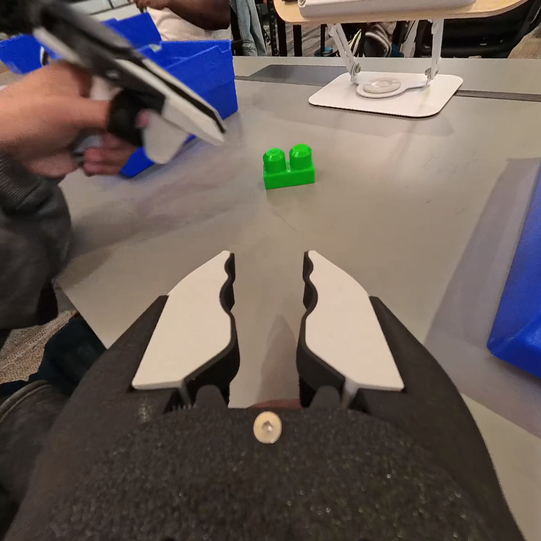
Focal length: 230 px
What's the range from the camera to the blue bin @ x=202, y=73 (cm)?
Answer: Approximately 37.5 centimetres
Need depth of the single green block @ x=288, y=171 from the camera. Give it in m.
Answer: Approximately 0.281 metres
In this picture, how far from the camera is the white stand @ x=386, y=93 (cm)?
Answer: Approximately 39.2 centimetres
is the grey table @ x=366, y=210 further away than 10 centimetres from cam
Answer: Yes
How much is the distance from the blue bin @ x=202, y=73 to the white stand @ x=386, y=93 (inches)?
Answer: Approximately 12.4 inches
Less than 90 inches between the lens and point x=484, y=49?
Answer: Yes
